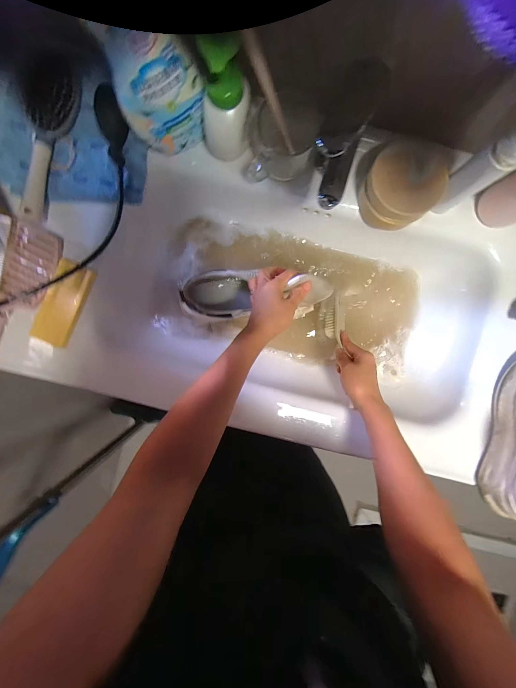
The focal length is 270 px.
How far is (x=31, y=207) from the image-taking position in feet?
1.293

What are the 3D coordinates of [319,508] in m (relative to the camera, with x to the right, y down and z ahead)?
(0.138, 0.368, 0.604)

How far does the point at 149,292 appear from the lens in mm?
507

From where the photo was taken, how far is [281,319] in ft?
1.206

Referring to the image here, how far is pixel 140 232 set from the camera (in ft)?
1.536

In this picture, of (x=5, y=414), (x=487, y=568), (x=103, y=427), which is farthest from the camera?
(x=487, y=568)

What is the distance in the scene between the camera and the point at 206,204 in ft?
1.611

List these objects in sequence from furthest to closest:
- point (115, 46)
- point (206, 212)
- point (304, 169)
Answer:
point (206, 212) → point (304, 169) → point (115, 46)

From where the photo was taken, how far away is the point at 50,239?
0.423 m

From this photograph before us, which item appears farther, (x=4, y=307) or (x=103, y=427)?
(x=103, y=427)

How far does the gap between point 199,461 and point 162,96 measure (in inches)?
16.78

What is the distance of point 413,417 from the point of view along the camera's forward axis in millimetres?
519

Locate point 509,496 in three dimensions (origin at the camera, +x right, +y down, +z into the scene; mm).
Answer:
(375, 228, 405)

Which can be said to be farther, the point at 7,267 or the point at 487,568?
the point at 487,568

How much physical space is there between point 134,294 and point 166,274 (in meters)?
0.072

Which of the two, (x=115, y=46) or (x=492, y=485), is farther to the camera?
(x=492, y=485)

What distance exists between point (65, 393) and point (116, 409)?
9.86 inches

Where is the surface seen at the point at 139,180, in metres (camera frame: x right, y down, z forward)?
(-0.189, -0.261, 0.433)

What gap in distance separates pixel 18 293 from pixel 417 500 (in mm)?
631

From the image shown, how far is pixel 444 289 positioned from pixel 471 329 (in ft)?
0.275

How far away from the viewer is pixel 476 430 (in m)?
0.462

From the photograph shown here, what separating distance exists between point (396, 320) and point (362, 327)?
68mm

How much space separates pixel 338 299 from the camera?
0.523 meters
